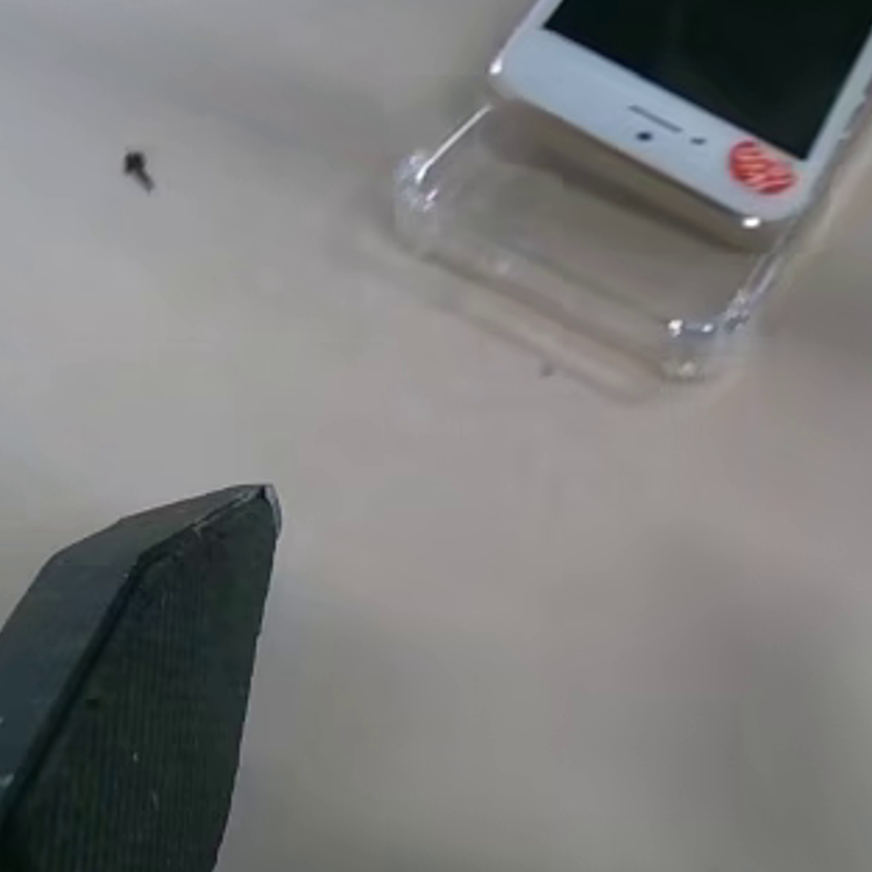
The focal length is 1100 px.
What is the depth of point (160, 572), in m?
0.075
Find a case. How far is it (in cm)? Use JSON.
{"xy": [541, 224], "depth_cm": 17.8}
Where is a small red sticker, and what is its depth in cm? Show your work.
Position in the image: (759, 168)
Opposite edges: (731, 152), (790, 189)
Span in the image = √((790 − 731)² + (189 − 152)²) = 70 px
Real span ≈ 1.1 cm
Depth = focal length × real span / span in the image = 1100 × 1.1 / 70 = 17.3 cm
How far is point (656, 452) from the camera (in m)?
0.159
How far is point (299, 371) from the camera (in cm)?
15.8
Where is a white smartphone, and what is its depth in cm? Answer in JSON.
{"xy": [709, 9], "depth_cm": 18.9}
